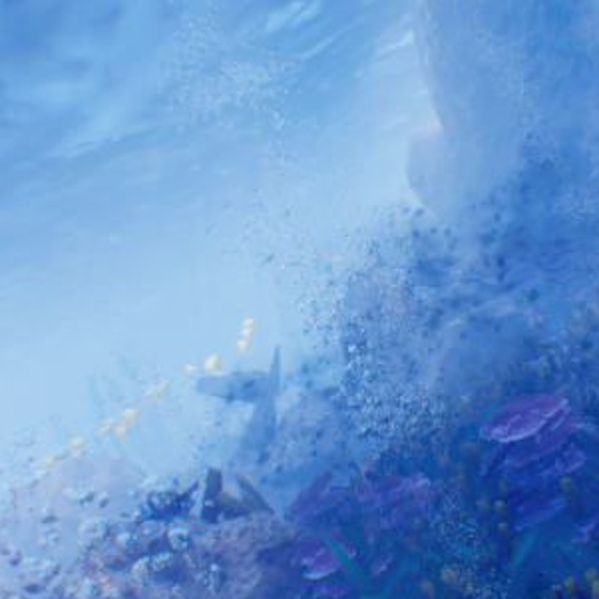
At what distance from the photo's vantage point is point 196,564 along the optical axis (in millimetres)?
6460

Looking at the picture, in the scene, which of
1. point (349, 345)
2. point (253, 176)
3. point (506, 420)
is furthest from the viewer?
point (253, 176)

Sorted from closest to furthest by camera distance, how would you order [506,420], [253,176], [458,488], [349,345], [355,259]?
[506,420] → [458,488] → [349,345] → [253,176] → [355,259]

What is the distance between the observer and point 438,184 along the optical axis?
20.7 metres

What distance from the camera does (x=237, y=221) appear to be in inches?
1749

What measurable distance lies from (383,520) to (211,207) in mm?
31684

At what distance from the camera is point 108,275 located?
4092 cm

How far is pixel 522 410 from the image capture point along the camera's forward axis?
21.4ft

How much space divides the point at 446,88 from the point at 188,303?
195ft

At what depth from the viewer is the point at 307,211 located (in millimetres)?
53766

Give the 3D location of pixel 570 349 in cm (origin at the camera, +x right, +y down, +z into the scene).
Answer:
(490, 90, 1097)

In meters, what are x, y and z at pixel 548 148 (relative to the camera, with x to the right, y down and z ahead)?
(6.34, -3.81, 15.60)

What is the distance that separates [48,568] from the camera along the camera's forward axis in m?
15.5

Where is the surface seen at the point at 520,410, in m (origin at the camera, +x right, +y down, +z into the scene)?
(2.38, 1.19, 6.54)

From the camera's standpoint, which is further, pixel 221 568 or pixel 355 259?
pixel 355 259

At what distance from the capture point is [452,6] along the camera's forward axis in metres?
16.0

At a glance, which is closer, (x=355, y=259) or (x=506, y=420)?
(x=506, y=420)

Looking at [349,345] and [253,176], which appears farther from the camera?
[253,176]

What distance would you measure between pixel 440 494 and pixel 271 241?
46.5m

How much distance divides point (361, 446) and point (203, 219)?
25058mm

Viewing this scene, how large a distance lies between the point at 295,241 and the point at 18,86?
3677cm

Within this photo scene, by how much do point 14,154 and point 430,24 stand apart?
1246 centimetres

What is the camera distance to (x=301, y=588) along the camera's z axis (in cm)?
682
